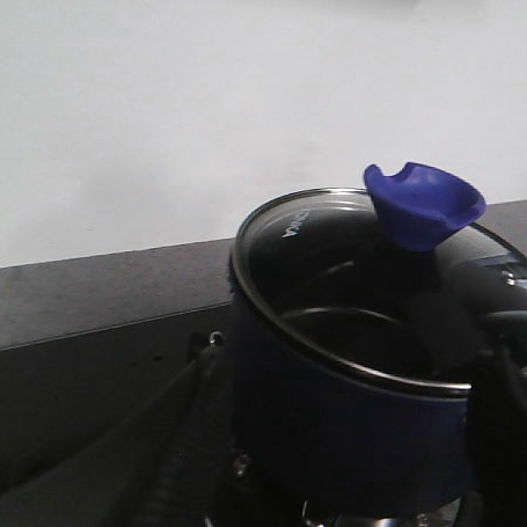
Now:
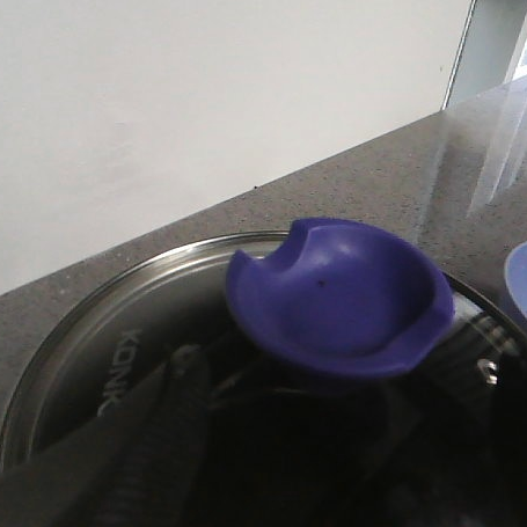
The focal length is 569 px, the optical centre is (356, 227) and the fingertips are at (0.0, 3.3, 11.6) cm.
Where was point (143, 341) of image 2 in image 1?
[312, 214]
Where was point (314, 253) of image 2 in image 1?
[410, 177]
